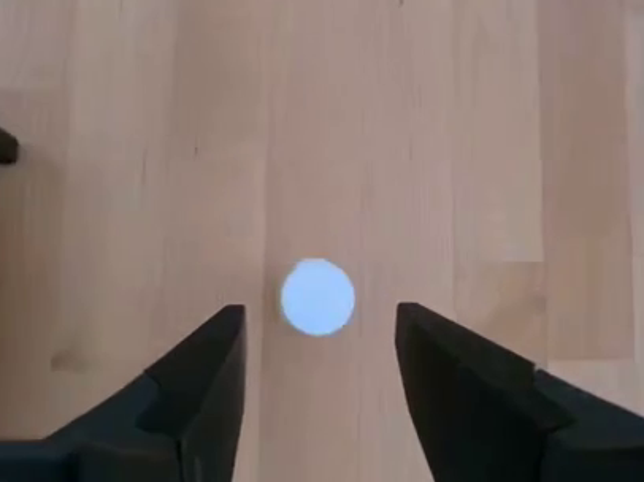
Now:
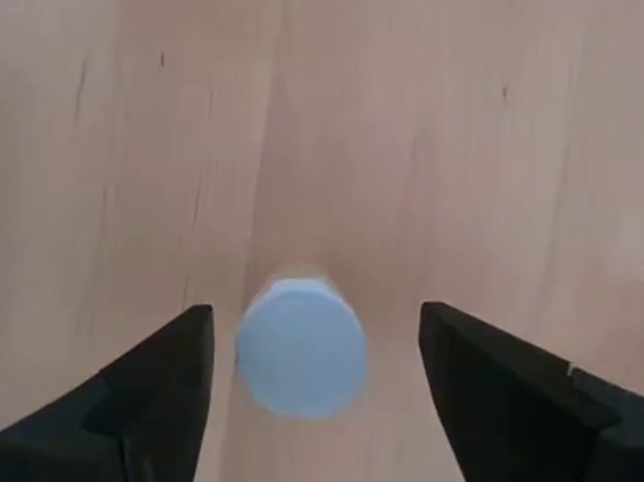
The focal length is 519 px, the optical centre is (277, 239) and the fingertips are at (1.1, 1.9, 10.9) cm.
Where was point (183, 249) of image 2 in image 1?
[219, 270]
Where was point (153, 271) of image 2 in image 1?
[200, 287]
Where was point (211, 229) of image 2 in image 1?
[237, 255]
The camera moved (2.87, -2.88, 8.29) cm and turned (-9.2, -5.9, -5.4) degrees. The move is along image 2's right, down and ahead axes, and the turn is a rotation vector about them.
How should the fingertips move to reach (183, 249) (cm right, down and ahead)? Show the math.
In image 1: (219, 270)
Lens distortion: small
Without the rotation = (219, 270) rotated by (9.2, 5.9, 5.4) degrees = (274, 183)
Disparity in x = 274 − 183 = 91 px
Pixels from centre = 274 − 277 = -3 px
Depth = (focal length × move right − pixels from centre × move ahead) / disparity = (519 × 2.87 − (-3) × 8.29) / 91 = (1489.53 − (-24.87)) / 91 = 1514.4 / 91 = 16.6 cm
Right of the camera = (x − centre x) × depth / focal length = (183 − 277) × 16.6 / 519 = -3.0 cm
Down from the camera = (y − centre y) × depth / focal length = (249 − 239) × 16.6 / 519 = 0.3 cm
Offset = (right, down, depth) − fingertips = (-3.0, 0.3, 16.6) − (1.1, 1.9, 10.9) = (-4.1, -1.6, 5.7) cm
Would the fingertips close on that exact spot? no
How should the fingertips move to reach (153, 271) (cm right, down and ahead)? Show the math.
In image 1: (200, 287)
Lens distortion: small
Without the rotation = (200, 287) rotated by (9.2, 5.9, 5.4) degrees = (254, 199)
Disparity in x = 254 − 153 = 101 px
Pixels from centre = 254 − 277 = -23 px
Depth = (focal length × move right − pixels from centre × move ahead) / disparity = (519 × 2.87 − (-23) × 8.29) / 101 = (1489.53 − (-190.67)) / 101 = 1680.2 / 101 = 16.6 cm
Right of the camera = (x − centre x) × depth / focal length = (153 − 277) × 16.6 / 519 = -4.0 cm
Down from the camera = (y − centre y) × depth / focal length = (271 − 239) × 16.6 / 519 = 1.0 cm
Offset = (right, down, depth) − fingertips = (-4.0, 1.0, 16.6) − (1.1, 1.9, 10.9) = (-5.1, -0.9, 5.7) cm
Would the fingertips close on that exact spot? no
